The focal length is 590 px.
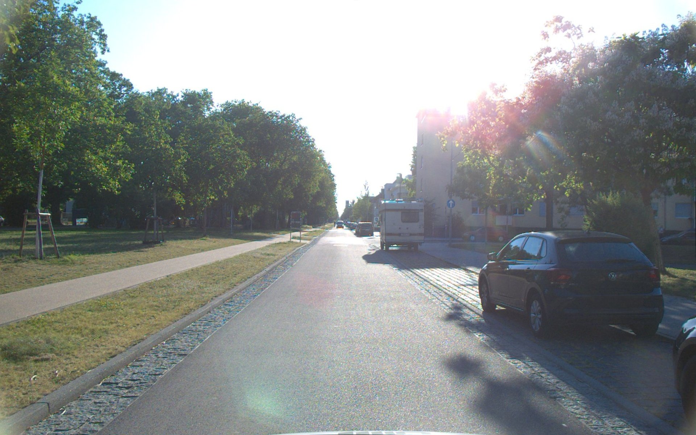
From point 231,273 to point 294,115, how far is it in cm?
4982

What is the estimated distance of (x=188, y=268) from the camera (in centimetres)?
1702

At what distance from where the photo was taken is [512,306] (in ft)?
31.3

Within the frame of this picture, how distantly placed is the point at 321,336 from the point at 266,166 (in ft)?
177

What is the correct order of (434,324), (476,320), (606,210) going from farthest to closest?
1. (606,210)
2. (476,320)
3. (434,324)

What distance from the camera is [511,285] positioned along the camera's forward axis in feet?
30.6

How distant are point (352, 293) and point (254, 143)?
1941 inches

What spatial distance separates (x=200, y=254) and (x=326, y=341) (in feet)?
58.5

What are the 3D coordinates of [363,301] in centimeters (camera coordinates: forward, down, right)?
(1161, 166, 19)

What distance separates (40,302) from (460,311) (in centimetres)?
720

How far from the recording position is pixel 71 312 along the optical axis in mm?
8914

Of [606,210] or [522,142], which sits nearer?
[522,142]

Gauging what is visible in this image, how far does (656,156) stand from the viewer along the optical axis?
13548mm

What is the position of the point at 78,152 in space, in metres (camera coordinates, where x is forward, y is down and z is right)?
(44.10, -4.43, -20.73)

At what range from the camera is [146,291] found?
471 inches

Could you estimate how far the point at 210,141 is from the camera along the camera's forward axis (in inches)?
1365

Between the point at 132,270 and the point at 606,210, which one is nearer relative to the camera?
the point at 132,270

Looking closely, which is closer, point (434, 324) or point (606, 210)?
point (434, 324)

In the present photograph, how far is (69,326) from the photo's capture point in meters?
7.97

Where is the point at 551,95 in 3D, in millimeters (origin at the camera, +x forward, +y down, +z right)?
(14410, -2769, 4882)

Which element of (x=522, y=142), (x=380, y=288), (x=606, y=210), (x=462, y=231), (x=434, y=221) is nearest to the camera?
(x=380, y=288)

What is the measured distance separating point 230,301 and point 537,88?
360 inches

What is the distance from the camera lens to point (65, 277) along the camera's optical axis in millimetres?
13689
